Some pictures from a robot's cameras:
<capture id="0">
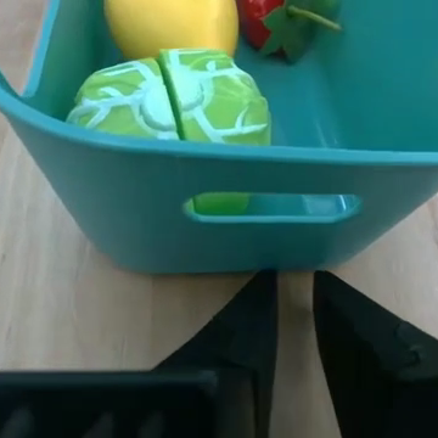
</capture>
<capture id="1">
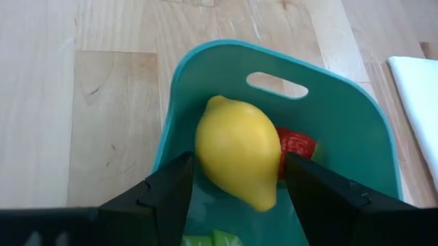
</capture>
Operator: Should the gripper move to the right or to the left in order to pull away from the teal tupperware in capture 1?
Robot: left
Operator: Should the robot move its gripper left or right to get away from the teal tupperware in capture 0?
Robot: left
